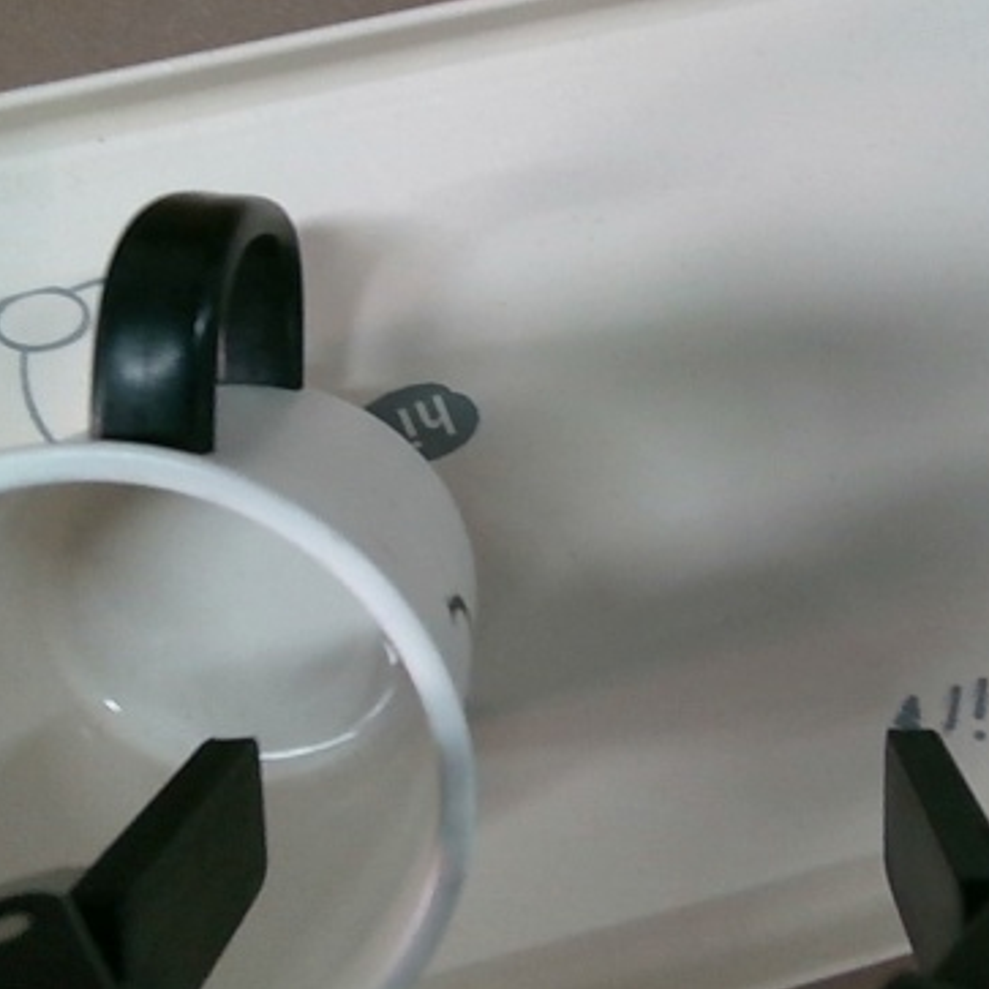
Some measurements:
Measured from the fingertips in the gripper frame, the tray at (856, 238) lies 0.054 m right, 0.082 m up and 0.066 m forward.
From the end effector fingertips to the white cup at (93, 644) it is 0.115 m.
